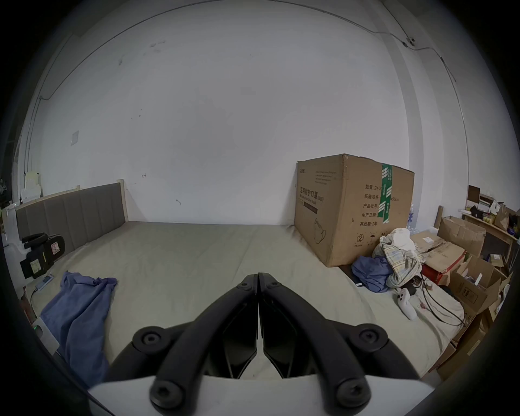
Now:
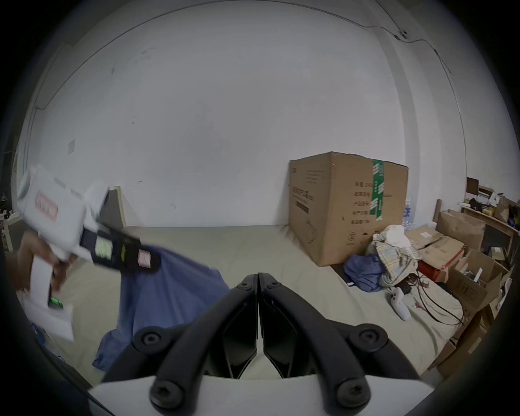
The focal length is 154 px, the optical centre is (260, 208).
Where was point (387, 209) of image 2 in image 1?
[394, 212]
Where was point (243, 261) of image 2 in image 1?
[250, 260]
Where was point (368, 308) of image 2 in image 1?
[377, 308]
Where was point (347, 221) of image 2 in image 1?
[357, 223]
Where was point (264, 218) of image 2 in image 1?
[270, 217]
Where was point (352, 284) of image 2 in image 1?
[360, 285]
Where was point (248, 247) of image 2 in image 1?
[255, 246]
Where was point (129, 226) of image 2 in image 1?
[131, 220]
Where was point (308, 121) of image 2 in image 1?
[317, 123]
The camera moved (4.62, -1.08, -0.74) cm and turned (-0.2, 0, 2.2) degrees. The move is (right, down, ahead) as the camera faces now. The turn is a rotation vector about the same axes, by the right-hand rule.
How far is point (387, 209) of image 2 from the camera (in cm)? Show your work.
In image 1: (394, 212)
Lens distortion: too large to triangulate
Depth by eye ≈ 59.1 cm
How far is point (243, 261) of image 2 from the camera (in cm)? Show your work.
In image 1: (250, 260)
Lens distortion: small
With the camera's turn undone = (250, 260) rotated by (0.2, 0, -2.2) degrees = (252, 260)
Disparity in x = 252 - 243 = 9 px, too small to triangulate
Depth by eye ≈ 68.8 cm
